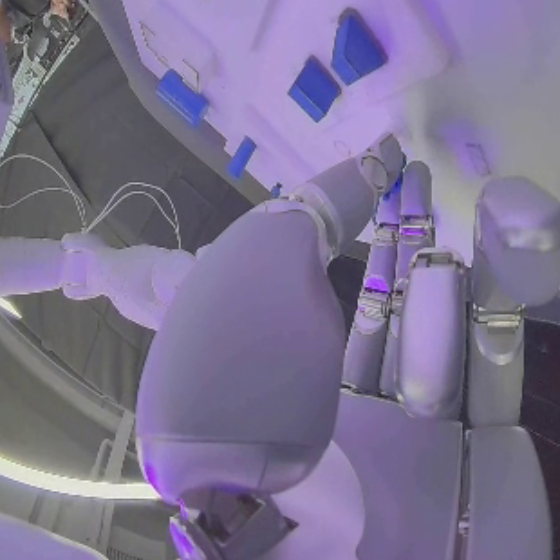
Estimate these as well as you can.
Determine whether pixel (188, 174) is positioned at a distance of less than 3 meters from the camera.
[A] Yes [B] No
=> A
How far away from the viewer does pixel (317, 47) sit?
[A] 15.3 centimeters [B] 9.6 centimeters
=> B
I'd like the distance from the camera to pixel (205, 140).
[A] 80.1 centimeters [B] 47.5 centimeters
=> B
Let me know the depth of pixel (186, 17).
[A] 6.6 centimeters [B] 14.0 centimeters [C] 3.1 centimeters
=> B
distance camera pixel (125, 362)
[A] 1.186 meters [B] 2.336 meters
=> A
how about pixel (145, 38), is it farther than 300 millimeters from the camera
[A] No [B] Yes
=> A
